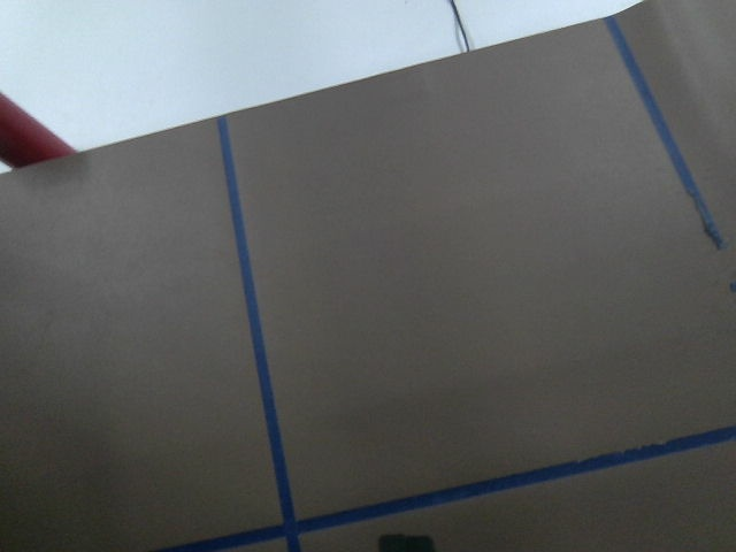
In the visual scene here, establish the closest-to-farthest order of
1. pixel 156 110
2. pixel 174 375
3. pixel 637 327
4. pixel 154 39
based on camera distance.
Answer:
pixel 637 327 < pixel 174 375 < pixel 156 110 < pixel 154 39

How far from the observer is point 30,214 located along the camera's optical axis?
0.53 meters

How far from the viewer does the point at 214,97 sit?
62.6 cm

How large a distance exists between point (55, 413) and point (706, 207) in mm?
586

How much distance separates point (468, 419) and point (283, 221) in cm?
24.0

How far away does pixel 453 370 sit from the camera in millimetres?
435

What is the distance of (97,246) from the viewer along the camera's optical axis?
19.88 inches

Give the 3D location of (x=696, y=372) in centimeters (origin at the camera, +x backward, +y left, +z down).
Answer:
(-41.2, -25.3, 7.2)

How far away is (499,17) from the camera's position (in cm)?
61.1

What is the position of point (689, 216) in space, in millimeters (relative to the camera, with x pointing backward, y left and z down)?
(-454, -273, -53)

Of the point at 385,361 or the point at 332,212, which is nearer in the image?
the point at 385,361

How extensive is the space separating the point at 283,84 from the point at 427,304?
1.089 feet

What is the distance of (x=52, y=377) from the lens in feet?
1.55

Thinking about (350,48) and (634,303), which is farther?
(350,48)

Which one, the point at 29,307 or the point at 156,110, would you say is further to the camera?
the point at 156,110

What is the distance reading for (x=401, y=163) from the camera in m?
0.50

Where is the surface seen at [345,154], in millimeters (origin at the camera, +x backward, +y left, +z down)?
(-512, 22, -119)

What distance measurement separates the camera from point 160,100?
0.63 metres

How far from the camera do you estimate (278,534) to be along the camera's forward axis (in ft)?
1.33

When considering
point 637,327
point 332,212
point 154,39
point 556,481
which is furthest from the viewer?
point 154,39

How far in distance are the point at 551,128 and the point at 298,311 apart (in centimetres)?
28.7

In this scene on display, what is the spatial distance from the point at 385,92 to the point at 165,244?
25.8cm

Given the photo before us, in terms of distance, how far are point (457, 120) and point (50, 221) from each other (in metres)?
0.41
